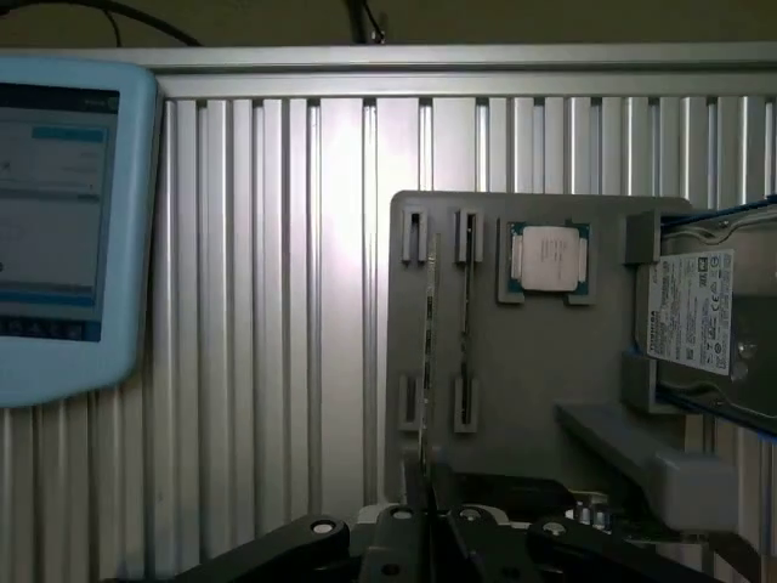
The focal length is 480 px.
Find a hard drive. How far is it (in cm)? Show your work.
Pixel: (695, 318)
Edge pixels: (705, 214), (705, 411)
Size in the image = 411 - 214 = 197 px
Real size ≈ 10.6 cm
Distance = focal length × real size / size in the image = 480 × 10.6 / 197 = 25.8 cm
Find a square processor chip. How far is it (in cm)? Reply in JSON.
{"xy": [549, 258], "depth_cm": 31.4}
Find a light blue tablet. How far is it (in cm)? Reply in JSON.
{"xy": [61, 219], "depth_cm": 30.8}
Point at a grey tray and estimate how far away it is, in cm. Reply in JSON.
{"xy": [534, 389], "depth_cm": 32.9}
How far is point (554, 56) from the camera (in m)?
0.33
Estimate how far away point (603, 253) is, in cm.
32.6
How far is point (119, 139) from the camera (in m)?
0.30
